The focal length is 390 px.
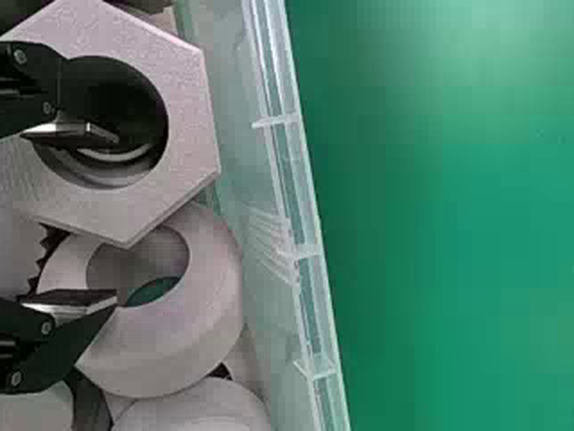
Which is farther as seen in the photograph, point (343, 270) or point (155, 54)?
point (343, 270)

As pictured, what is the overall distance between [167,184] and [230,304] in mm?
63

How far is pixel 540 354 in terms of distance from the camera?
38.4 cm

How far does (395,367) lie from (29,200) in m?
0.304

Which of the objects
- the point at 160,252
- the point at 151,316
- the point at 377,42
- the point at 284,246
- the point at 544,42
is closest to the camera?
the point at 284,246

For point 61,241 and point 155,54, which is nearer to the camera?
point 155,54

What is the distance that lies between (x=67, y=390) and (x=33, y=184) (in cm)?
9.6

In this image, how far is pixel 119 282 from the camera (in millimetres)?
213

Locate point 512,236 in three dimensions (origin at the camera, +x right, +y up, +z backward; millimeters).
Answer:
(206, -19, -356)

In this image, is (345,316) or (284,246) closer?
(284,246)

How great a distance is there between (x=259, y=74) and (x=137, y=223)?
2.93 inches

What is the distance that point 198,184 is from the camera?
0.512 ft

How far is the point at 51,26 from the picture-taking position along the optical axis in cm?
13.5

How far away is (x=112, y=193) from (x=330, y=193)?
0.606 ft

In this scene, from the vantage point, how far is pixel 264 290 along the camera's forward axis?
0.589 ft

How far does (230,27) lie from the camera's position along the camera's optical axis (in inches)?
5.64

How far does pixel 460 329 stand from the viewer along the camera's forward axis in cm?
35.0

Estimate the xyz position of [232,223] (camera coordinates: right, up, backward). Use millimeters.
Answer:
(-30, -4, -214)

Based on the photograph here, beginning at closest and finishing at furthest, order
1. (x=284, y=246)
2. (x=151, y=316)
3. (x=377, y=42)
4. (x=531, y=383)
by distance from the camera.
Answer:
(x=284, y=246) < (x=151, y=316) < (x=377, y=42) < (x=531, y=383)

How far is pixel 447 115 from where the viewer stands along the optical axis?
0.322 m

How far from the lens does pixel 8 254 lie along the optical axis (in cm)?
18.0

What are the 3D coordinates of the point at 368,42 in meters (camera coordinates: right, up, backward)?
(0.062, 0.132, -0.297)

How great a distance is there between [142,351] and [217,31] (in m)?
0.137
